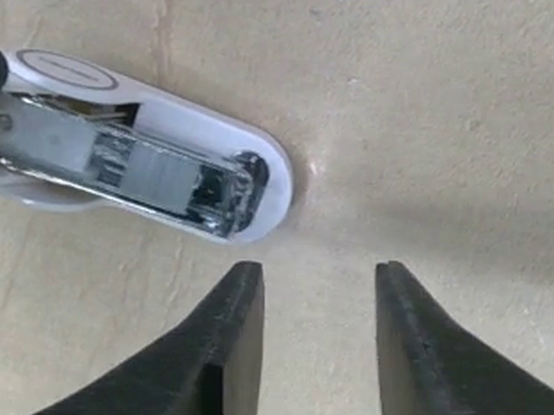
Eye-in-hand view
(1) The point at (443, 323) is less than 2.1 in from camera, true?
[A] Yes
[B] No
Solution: [B]
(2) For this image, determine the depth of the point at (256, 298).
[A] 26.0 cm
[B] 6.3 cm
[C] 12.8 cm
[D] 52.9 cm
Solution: [C]
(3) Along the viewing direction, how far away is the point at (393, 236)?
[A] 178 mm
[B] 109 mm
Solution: [A]
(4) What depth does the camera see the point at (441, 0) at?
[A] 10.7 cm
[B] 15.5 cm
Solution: [B]
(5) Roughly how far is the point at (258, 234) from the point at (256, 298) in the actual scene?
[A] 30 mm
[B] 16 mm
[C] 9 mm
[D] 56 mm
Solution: [D]
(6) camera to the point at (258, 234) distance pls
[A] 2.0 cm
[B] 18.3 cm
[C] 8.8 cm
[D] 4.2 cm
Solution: [B]
